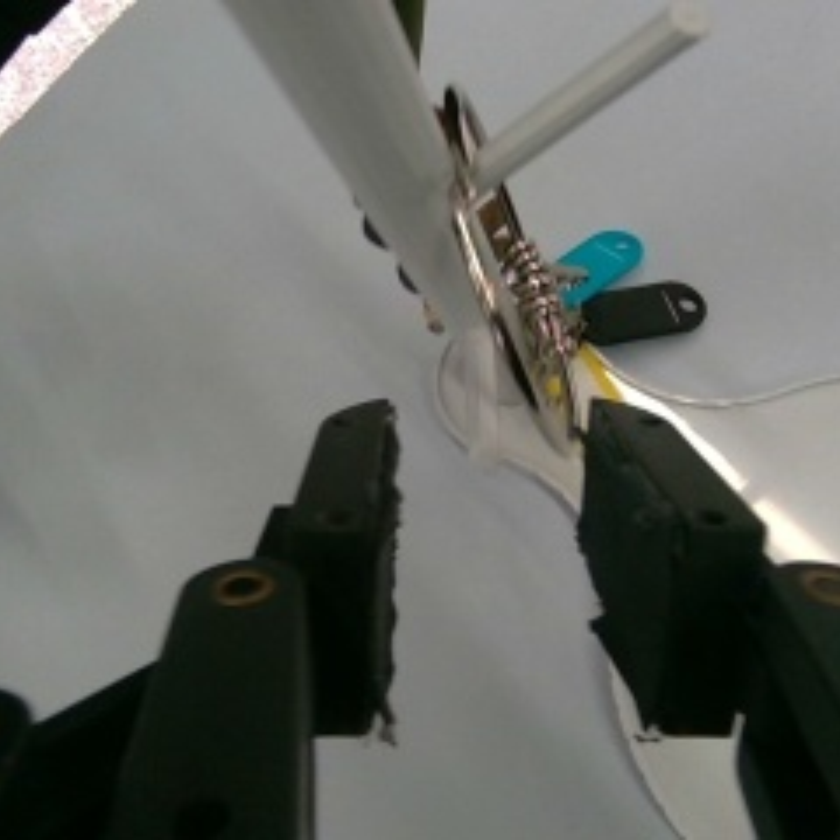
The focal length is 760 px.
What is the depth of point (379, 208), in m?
0.139
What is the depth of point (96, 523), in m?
0.318
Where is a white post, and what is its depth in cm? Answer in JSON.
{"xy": [362, 120], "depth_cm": 11.5}
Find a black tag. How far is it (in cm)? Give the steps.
Pixel: (645, 313)
Edges: (587, 322), (704, 301)
Apparent span = √((704 - 587)² + (322 - 301)²) = 119 px
True span ≈ 4.2 cm
Depth = focal length · true span / apparent span = 760 · 4.2 / 119 = 26.8 cm
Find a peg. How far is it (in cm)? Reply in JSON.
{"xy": [586, 82], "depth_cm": 12.4}
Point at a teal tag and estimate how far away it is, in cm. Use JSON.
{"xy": [603, 257], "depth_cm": 27.8}
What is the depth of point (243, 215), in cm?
33.3
